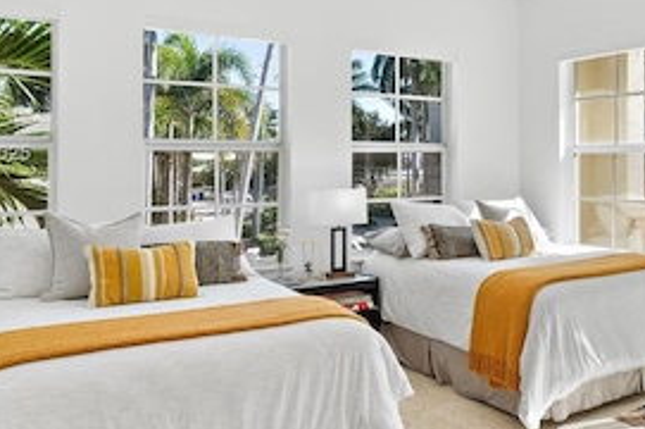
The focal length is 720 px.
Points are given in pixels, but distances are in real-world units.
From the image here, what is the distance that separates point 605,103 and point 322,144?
2072 millimetres

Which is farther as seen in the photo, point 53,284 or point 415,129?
point 415,129

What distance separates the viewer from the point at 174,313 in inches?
123

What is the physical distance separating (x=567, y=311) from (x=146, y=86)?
279cm

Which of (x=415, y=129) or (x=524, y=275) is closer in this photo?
(x=524, y=275)

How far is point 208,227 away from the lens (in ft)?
13.6

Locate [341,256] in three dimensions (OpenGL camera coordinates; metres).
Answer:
(0.15, -0.26, -4.83)

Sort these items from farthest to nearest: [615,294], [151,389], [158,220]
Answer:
[158,220], [615,294], [151,389]

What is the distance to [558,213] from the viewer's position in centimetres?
535

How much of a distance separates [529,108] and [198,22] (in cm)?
260

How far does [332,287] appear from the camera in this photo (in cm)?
450

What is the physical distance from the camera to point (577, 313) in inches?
139

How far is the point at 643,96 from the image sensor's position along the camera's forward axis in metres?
4.63

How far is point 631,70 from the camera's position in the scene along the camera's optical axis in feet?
15.5

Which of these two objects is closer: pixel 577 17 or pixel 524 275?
pixel 524 275

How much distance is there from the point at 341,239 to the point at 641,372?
2.04 metres

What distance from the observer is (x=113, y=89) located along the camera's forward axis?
4484 millimetres

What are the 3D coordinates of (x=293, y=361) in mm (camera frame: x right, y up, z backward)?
(-79, -525, -2774)

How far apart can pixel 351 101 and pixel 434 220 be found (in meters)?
1.05

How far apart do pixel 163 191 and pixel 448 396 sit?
2095 millimetres

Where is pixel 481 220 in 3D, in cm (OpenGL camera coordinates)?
(105, -4, -467)

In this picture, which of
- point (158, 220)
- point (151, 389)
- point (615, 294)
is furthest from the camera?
point (158, 220)

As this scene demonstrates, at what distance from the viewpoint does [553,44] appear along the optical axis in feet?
17.4
